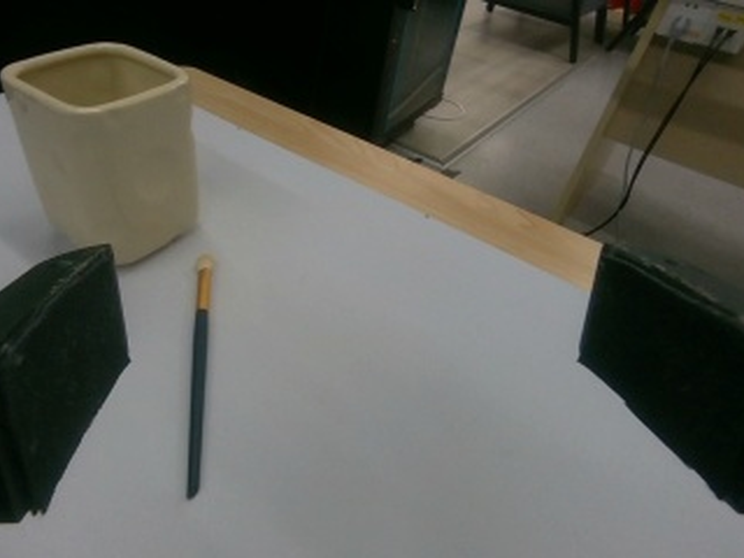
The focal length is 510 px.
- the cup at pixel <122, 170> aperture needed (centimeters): 9.5
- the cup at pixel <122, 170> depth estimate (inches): 10.9
